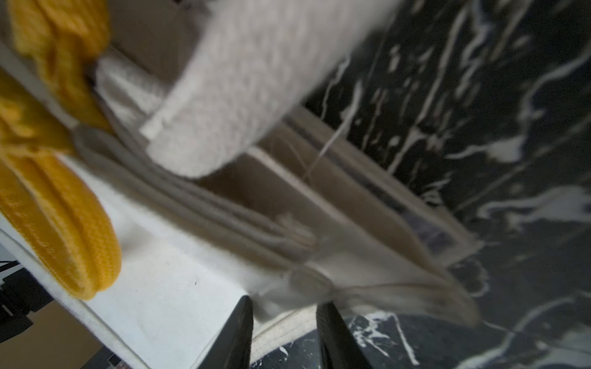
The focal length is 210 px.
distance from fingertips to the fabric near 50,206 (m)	0.099
